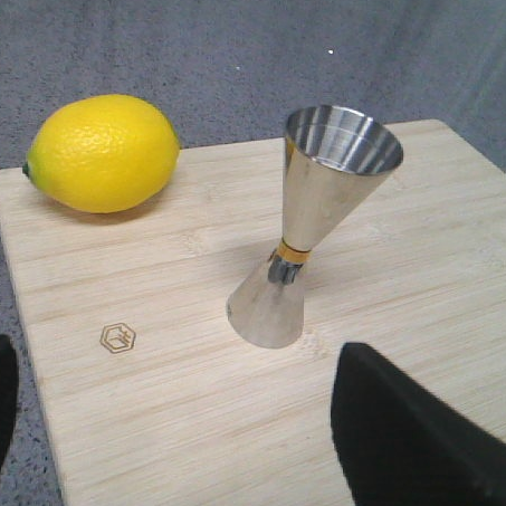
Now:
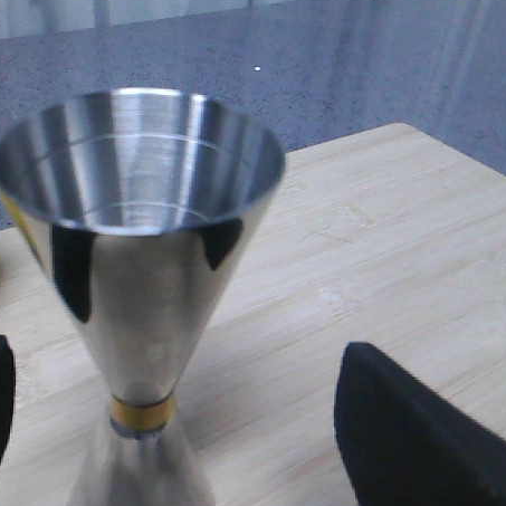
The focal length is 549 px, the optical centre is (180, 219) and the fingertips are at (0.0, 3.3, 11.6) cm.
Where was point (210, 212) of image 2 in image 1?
[356, 168]
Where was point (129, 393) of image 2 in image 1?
[297, 242]
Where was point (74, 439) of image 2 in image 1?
[224, 277]
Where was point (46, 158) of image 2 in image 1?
[301, 126]
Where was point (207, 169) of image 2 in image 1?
[362, 152]
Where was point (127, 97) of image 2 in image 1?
[338, 110]
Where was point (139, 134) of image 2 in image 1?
[337, 128]
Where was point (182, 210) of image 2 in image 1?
[342, 164]
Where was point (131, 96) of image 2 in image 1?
[340, 110]
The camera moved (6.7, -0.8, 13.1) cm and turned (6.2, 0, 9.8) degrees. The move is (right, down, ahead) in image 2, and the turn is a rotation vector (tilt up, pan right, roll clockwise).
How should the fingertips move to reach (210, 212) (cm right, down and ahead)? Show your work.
Match in image 1: (356, 168)
Lens distortion: small
Corrected for the turn = (356, 168) rotated by (-6.2, 0, -9.8) degrees = (349, 198)
Parallax in x = 349 − 210 = 139 px
Pixels from centre = 349 − 180 = 169 px
Depth = (focal length × move right − pixels from centre × move ahead) ÷ parallax = (549 × 6.7 − 169 × 13.1) ÷ 139 = (3678.3 − 2213.9) ÷ 139 = 1464.4 ÷ 139 = 10.5 cm
Right of the camera = (x − centre x) × depth ÷ focal length = (210 − 180) × 10.5 ÷ 549 = 0.6 cm
Down from the camera = (y − centre y) × depth ÷ focal length = (212 − 219) × 10.5 ÷ 549 = -0.1 cm
Offset = (right, down, depth) − fingertips = (0.6, -0.1, 10.5) − (0.0, 3.3, 11.6) = (0.6, -3.4, -1.1) cm
Is that point where the fingertips would close? no
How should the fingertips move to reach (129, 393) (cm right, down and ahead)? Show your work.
Match in image 1: (297, 242)
Lens distortion: small
Corrected for the turn = (297, 242) rotated by (-6.2, 0, -9.8) degrees = (305, 281)
Parallax in x = 305 − 129 = 176 px
Pixels from centre = 305 − 180 = 125 px
Depth = (focal length × move right − pixels from centre × move ahead) ÷ parallax = (549 × 6.7 − 125 × 13.1) ÷ 176 = (3678.3 − 1637.5) ÷ 176 = 2040.8 ÷ 176 = 11.6 cm
Right of the camera = (x − centre x) × depth ÷ focal length = (129 − 180) × 11.6 ÷ 549 = -1.1 cm
Down from the camera = (y − centre y) × depth ÷ focal length = (393 − 219) × 11.6 ÷ 549 = 3.7 cm
Offset = (right, down, depth) − fingertips = (-1.1, 3.7, 11.6) − (0.0, 3.3, 11.6) = (-1.1, 0.4, 0.0) cm
Is that point where the fingertips would close? yes
